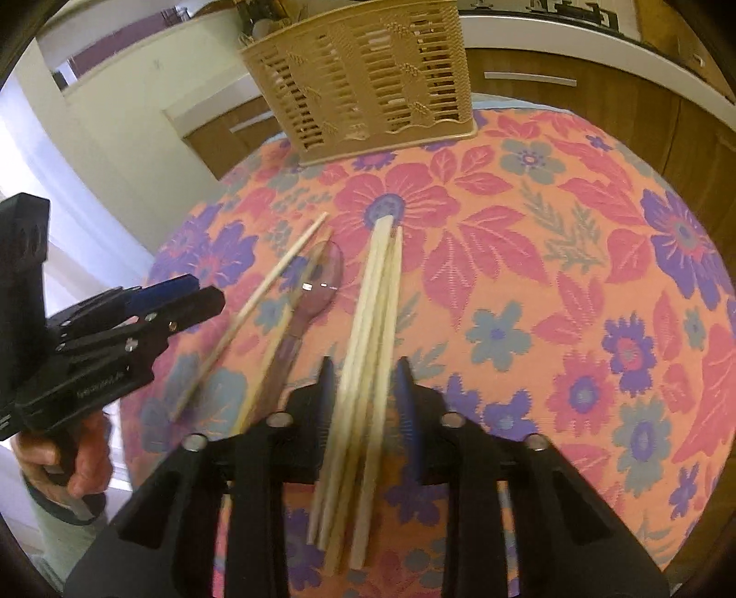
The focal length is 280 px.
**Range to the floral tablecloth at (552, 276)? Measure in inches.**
about 5.3 in

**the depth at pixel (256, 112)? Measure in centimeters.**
about 42.0 cm

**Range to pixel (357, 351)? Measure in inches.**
about 5.6 in

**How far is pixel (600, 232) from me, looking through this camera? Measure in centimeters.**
about 13.7 cm

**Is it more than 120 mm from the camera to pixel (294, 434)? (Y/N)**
N

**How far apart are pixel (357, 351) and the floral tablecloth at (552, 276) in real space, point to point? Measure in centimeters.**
about 11.7 cm

